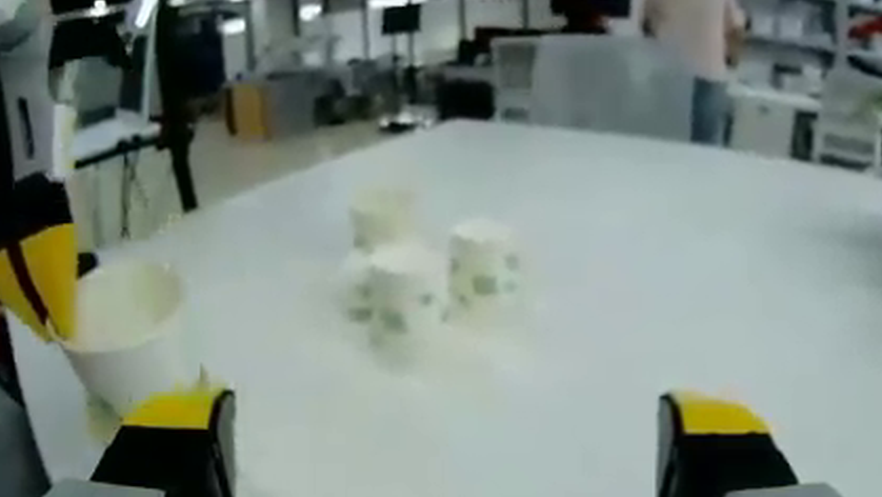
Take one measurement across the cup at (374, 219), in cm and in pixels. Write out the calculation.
Physical size ≈ 5.9 cm
Endpoints: (350, 219), (413, 219)
Apparent size = 413 - 350 = 63 px
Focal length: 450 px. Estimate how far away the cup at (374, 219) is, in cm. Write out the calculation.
Depth = focal length × physical size / apparent size = 450 × 5.9 / 63 = 42.1 cm
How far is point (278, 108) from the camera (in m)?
4.931
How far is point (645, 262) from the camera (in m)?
0.453
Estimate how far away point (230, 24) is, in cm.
507.8
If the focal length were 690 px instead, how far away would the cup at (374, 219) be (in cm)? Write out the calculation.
Depth = focal length × physical size / apparent size = 690 × 5.9 / 63 = 64.6 cm
